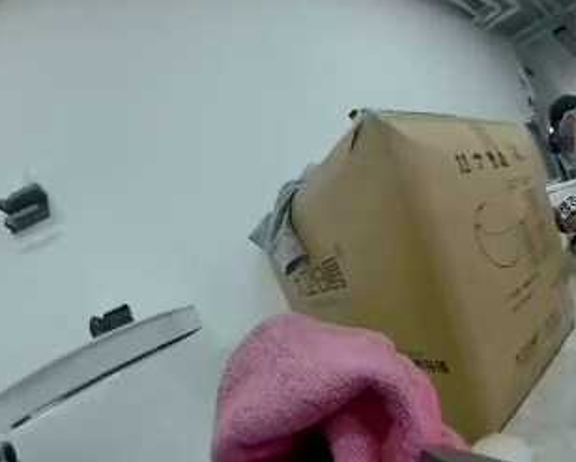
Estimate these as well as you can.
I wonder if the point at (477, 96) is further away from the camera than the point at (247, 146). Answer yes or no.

yes

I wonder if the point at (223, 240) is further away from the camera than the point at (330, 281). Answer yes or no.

yes

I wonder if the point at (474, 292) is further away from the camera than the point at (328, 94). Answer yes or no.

no

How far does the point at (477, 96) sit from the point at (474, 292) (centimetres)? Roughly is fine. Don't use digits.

two hundred fifty-two centimetres

